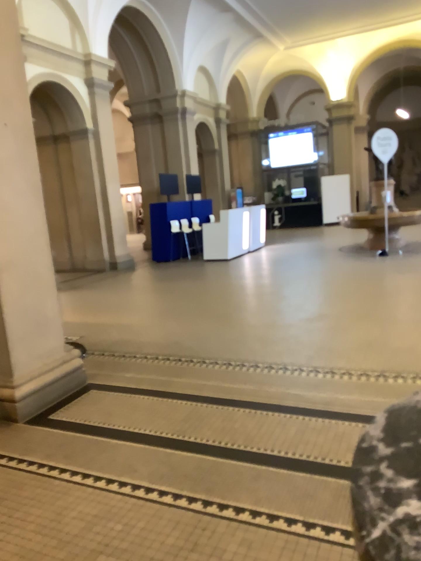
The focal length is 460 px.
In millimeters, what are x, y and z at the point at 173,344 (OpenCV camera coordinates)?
(-357, 687, 4562)

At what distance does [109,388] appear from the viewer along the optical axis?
3.66 meters

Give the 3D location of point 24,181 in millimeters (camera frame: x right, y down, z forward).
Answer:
(-1341, -669, 3350)

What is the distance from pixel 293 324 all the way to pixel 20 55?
3.46 metres

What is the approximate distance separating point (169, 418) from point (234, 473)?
0.79 meters

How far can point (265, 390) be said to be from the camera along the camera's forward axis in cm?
344

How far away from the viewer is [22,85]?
3.33 m

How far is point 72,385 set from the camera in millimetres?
3605

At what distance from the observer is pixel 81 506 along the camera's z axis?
2.22m

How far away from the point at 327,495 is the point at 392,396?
3.86 feet

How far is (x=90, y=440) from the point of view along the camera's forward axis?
2.84 metres

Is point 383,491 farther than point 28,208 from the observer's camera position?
No

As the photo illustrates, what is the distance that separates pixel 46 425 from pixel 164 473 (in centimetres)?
107

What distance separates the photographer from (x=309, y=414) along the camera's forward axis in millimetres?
2947

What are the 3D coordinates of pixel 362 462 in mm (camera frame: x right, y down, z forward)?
(159, 197, 484)

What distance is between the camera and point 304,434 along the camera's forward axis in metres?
2.71

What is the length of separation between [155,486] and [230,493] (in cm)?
38

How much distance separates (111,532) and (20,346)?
66.7 inches

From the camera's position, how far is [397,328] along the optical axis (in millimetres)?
4402
